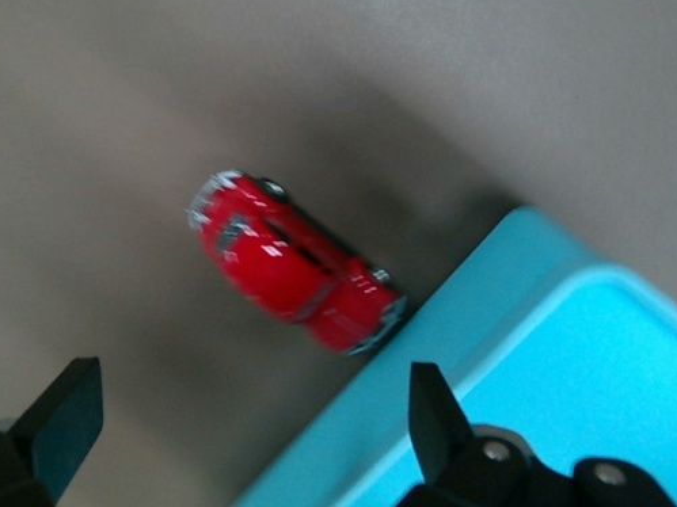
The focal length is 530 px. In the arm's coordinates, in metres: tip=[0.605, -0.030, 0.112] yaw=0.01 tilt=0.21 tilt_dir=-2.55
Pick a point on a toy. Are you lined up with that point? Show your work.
Toy: at (295, 259)
Spot straight below the gripper: (299, 274)
Offset right in the picture ≈ -0.002 m
Offset up in the picture ≈ 0.007 m
Picture right, in the arm's axes = (cos(yaw), sin(yaw)) = (cos(0.01), sin(0.01)) = (1.000, 0.010)
Picture up, in the arm's axes = (-sin(yaw), cos(yaw)) = (-0.010, 1.000)
Move = offset right · picture right + offset up · picture up = -0.002 · (1.000, 0.010) + 0.007 · (-0.010, 1.000) = (-0.002, 0.007) m
Target = tip + move = (0.605, -0.030) + (-0.002, 0.007) = (0.603, -0.023) m
Distance to move = √((-0.002)² + 0.007²) = 0.007 m
Lined up (within 0.02 m)? 0.007 < 0.02, so yes
